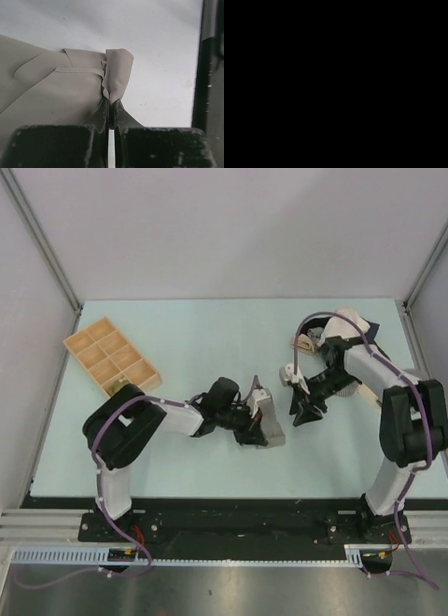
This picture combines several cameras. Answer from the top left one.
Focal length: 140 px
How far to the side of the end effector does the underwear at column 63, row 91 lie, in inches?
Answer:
1.8 left
